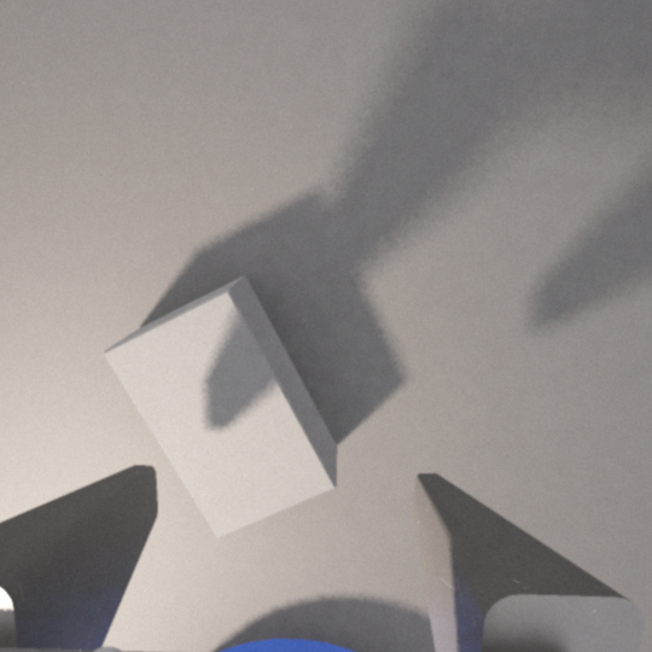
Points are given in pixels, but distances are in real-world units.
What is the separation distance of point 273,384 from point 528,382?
0.082 metres

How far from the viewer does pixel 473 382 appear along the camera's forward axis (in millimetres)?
166

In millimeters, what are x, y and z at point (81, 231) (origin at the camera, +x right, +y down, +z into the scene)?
(-73, -28, 158)

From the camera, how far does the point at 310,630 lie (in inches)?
7.47

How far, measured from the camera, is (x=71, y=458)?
0.176 m

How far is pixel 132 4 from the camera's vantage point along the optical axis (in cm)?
14.3

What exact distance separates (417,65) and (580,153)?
0.172 feet

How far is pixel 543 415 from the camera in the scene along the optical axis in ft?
0.550

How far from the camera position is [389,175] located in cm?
15.1

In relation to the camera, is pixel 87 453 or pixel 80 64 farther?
pixel 87 453

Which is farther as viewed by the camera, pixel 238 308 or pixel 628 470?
pixel 628 470

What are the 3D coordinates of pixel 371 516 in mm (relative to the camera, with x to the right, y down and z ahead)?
(15, 65, 178)

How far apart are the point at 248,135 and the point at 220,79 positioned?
0.054 feet

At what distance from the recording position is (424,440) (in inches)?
6.73

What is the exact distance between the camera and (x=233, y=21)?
14.3 cm

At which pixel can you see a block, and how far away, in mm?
(228, 408), 142 mm

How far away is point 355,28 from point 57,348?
0.427ft
